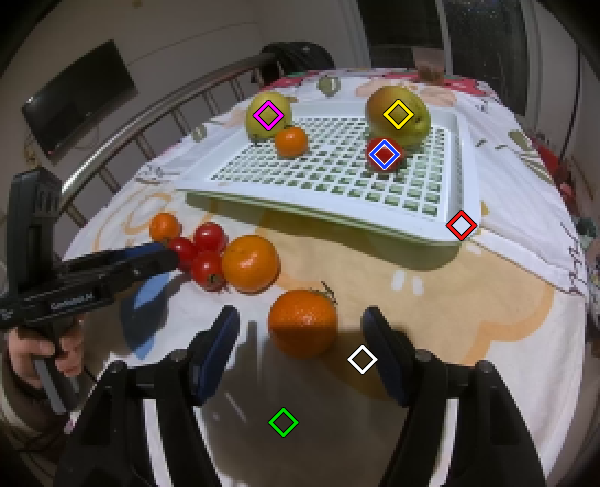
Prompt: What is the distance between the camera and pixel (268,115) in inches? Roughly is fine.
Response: 11

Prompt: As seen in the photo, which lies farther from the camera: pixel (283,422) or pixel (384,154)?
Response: pixel (384,154)

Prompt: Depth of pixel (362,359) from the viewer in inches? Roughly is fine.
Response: 5

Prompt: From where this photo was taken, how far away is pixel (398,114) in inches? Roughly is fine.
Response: 7

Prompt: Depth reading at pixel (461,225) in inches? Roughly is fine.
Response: 4

